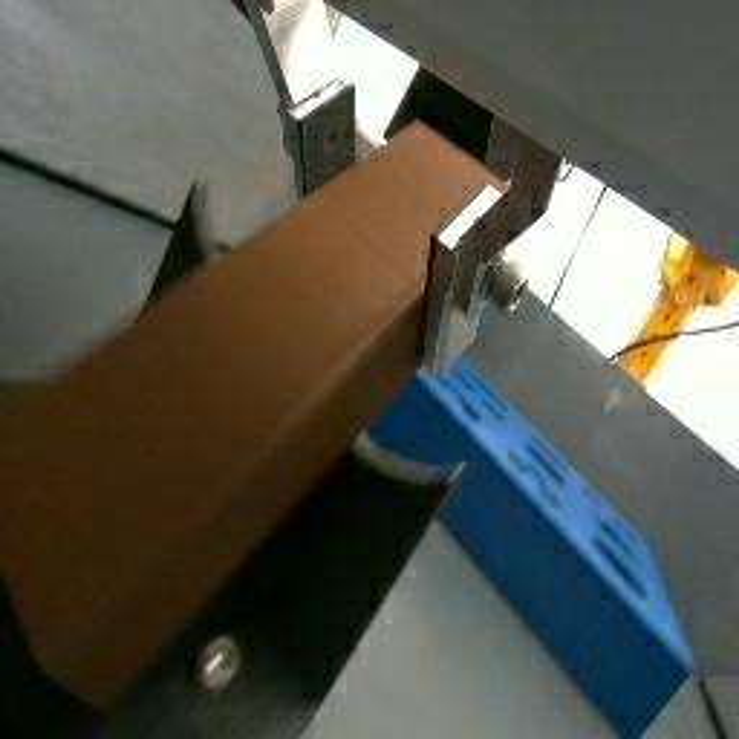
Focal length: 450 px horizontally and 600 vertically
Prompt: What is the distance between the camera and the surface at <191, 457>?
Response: 89 mm

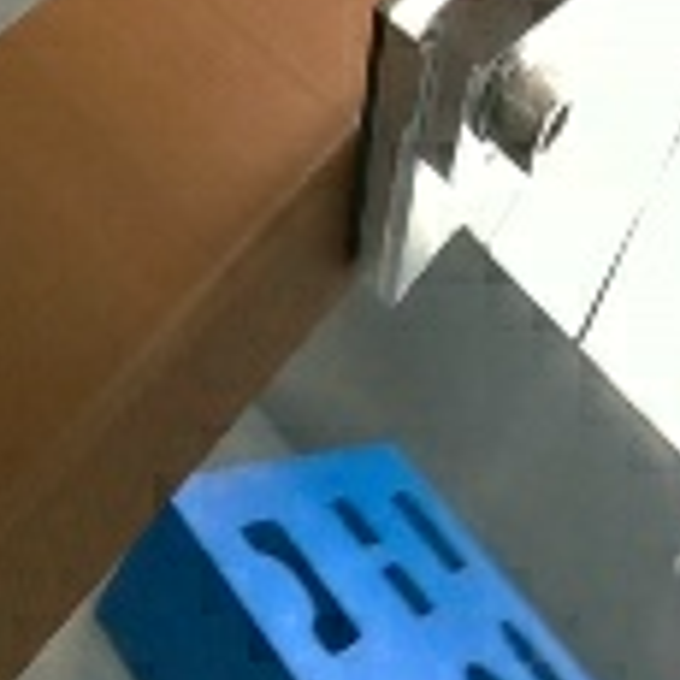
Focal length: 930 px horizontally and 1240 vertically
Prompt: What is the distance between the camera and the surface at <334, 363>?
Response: 581 mm

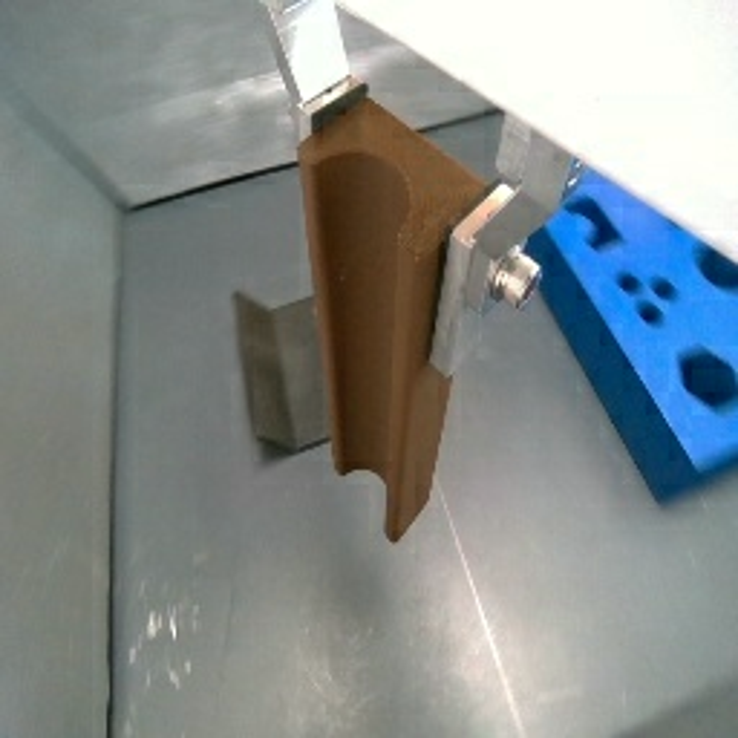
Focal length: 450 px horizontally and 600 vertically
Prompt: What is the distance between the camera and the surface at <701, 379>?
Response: 352 mm

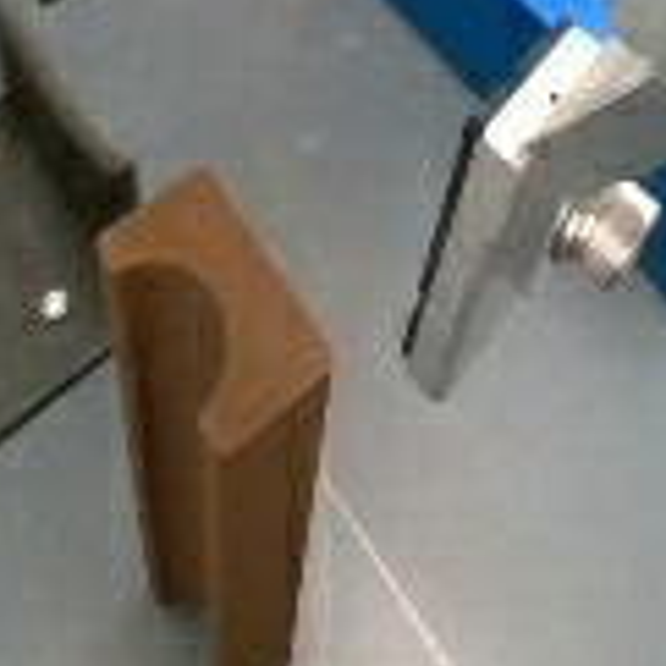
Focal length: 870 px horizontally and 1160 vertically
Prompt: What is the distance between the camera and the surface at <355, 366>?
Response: 349 mm

